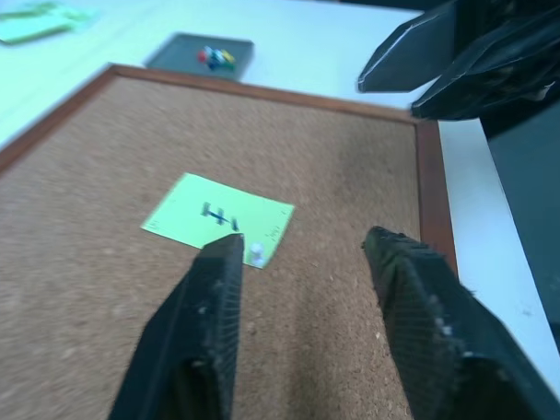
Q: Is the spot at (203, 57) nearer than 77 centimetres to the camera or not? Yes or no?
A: yes
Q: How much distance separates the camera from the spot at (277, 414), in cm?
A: 13.8 centimetres
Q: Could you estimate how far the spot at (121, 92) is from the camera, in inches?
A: 11.7 inches
